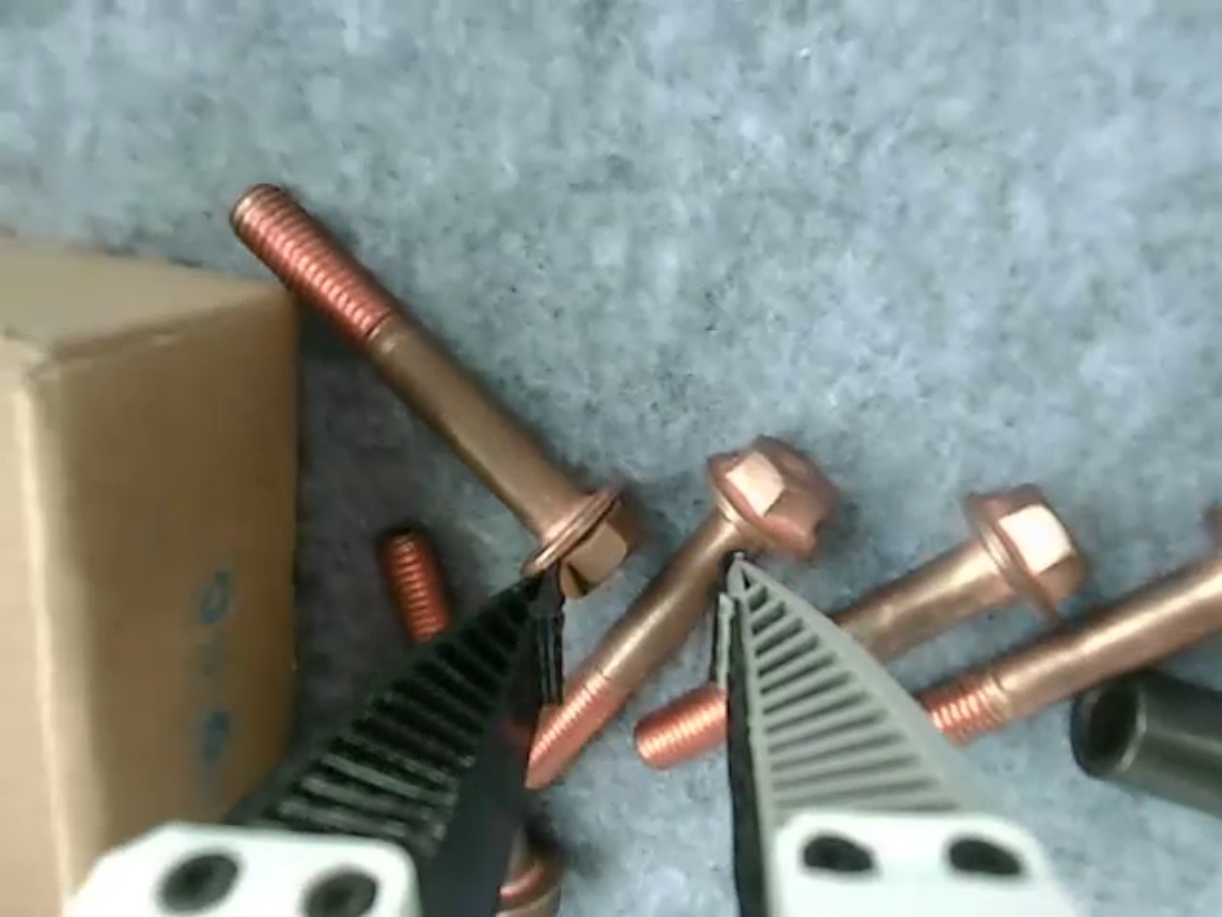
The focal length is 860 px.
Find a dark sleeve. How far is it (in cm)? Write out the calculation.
Position in the image: (1146, 734)
Opposite edges: (1137, 790), (1173, 677)
Size in the image = sqrt((1173 - 1137)^2 + (790 - 677)^2) = 119 px
Physical size ≈ 1.7 cm
Distance = focal length * physical size / size in the image = 860 * 1.7 / 119 = 12.3 cm
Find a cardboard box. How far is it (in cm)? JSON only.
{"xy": [134, 575], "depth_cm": 10.0}
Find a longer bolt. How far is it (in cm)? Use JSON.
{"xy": [411, 373], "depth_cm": 12.3}
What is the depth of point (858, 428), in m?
0.125
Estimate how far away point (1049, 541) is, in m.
0.110
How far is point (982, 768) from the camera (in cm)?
14.2
